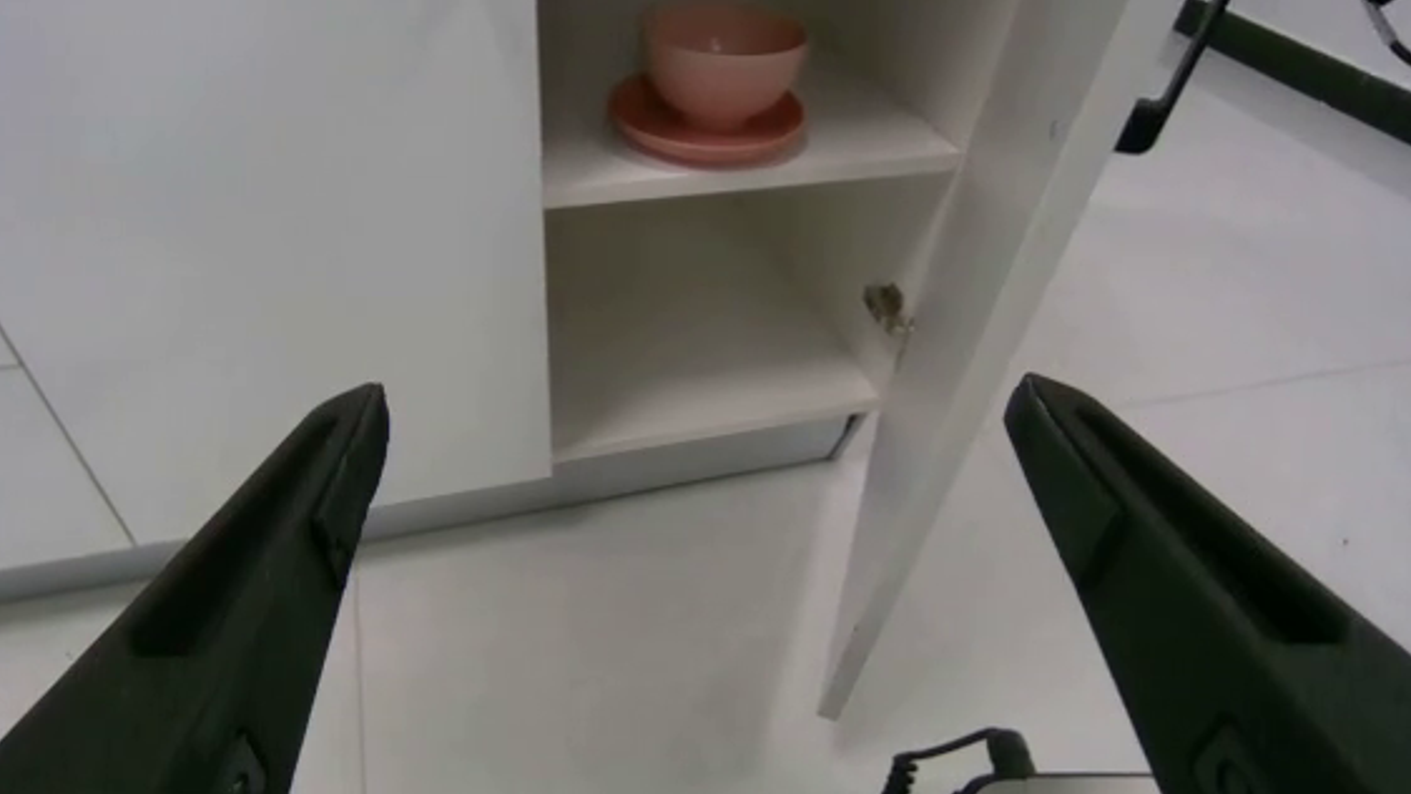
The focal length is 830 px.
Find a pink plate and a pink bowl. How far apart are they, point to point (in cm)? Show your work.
Pink plate: pixel (656, 129), depth ≈ 68.6 cm
Pink bowl: pixel (744, 66), depth ≈ 65.7 cm
Difference in the image plane ≈ 8.0 cm
Depth difference = 68.6 - 65.7 = 2.9 cm
Total distance = sqrt(difference in the image plane^2 + depth difference^2) = sqrt(8.0^2 + 2.9^2) = 8.5 cm
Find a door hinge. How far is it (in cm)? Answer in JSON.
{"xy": [885, 297], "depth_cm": 85.2}
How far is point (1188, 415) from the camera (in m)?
1.15
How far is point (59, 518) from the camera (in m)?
0.69
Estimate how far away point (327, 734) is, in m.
0.74
